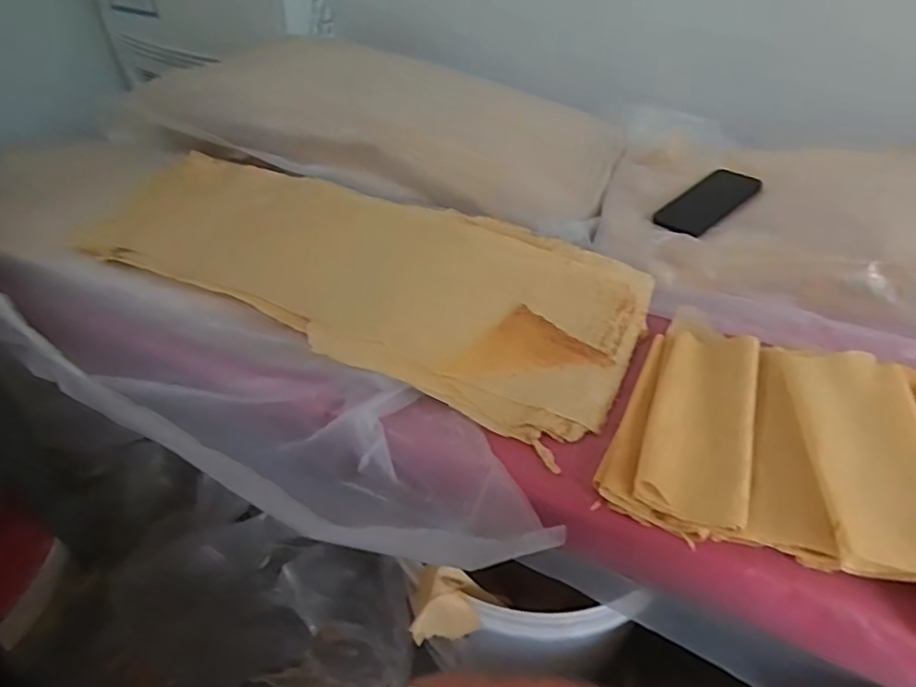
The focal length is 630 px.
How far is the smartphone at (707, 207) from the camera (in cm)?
89.7
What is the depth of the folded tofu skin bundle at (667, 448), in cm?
67.8
